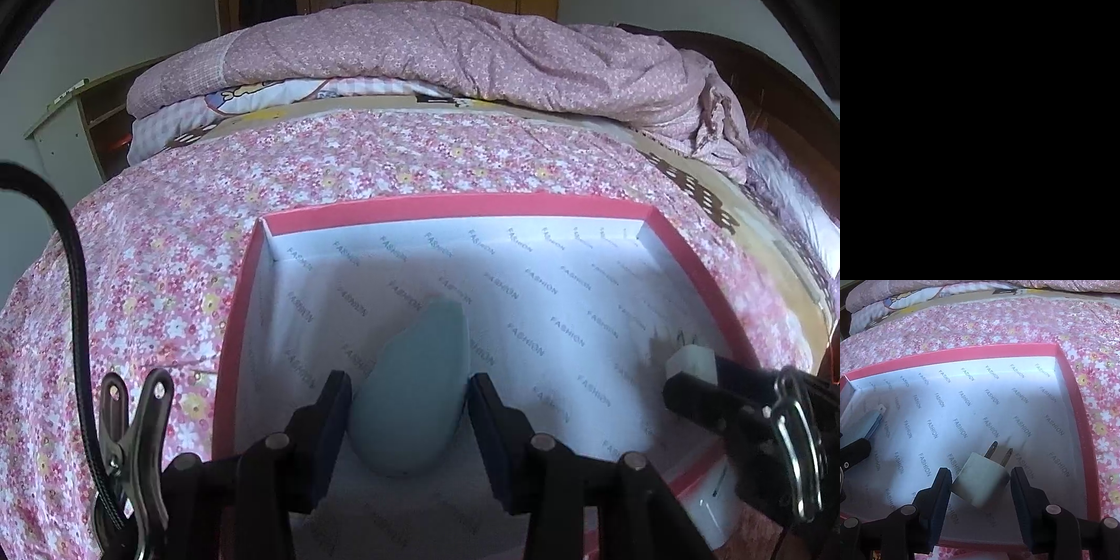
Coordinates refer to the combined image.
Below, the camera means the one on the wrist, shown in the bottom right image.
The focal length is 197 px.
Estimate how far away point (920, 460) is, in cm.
16.0
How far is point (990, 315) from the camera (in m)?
0.329
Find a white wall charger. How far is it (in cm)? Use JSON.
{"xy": [981, 482], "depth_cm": 11.0}
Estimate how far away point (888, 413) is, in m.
0.200
